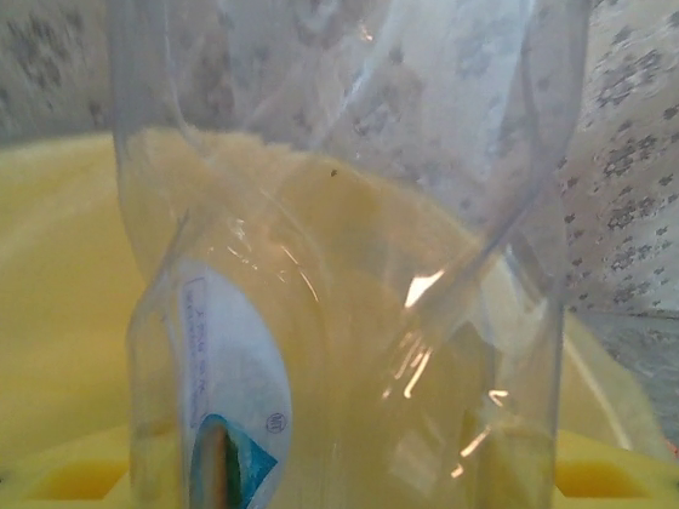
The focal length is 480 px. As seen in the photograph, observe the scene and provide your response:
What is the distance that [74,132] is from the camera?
0.352 meters

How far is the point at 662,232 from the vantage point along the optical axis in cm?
51.0

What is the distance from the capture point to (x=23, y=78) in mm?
313

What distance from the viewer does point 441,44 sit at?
0.329m

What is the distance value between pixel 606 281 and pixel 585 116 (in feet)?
0.918

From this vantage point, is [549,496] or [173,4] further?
[173,4]

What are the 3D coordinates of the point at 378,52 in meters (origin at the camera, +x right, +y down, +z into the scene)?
(0.027, -0.139, 0.327)

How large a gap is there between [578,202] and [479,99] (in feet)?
0.555

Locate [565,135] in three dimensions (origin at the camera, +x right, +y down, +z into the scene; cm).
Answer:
(18.7, -9.9, 39.5)

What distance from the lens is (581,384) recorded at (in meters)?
0.171

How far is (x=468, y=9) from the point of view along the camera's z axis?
31.2 cm

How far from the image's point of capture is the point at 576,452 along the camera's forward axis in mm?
71

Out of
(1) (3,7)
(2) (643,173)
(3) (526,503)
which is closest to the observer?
(3) (526,503)

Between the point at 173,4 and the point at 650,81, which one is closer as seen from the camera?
the point at 173,4

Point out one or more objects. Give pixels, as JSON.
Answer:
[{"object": "clear bottle", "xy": [347, 267]}]

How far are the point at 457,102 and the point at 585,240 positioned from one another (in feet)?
0.803

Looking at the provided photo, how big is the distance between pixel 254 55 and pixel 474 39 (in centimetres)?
15.2

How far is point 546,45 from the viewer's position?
1.110 ft
